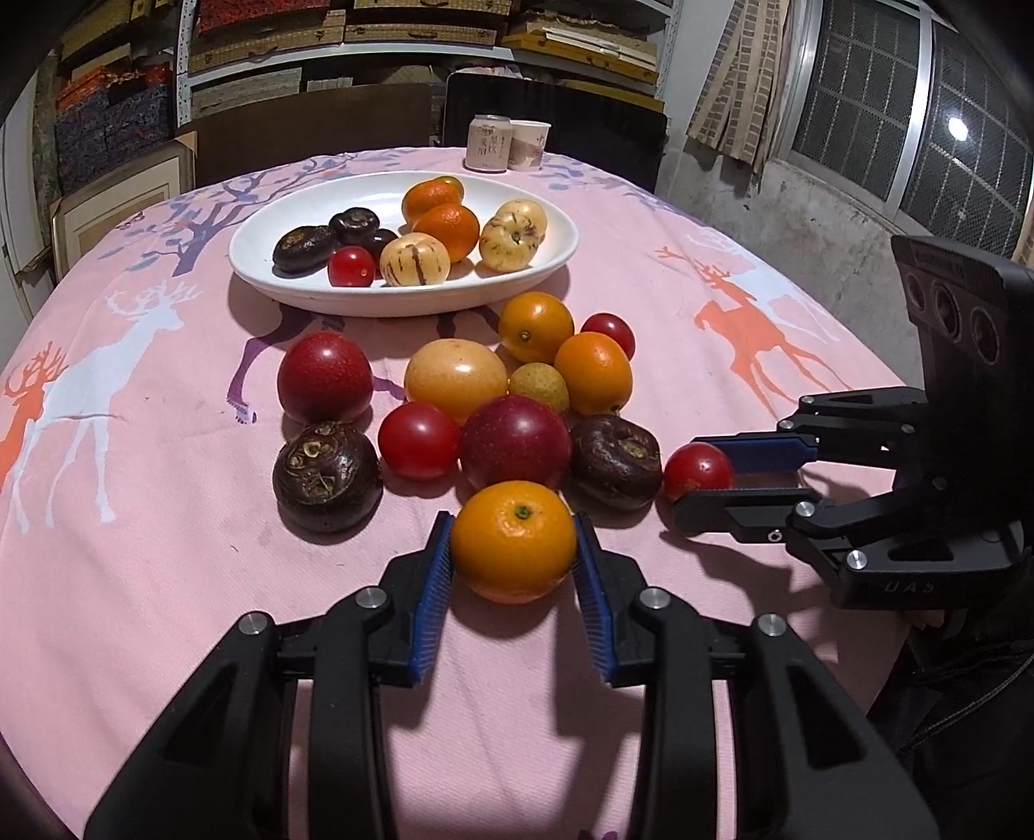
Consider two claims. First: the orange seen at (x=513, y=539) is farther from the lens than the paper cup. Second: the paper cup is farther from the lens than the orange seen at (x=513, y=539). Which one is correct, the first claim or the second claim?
the second claim
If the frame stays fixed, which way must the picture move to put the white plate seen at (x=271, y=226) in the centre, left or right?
right
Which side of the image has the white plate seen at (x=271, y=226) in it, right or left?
left
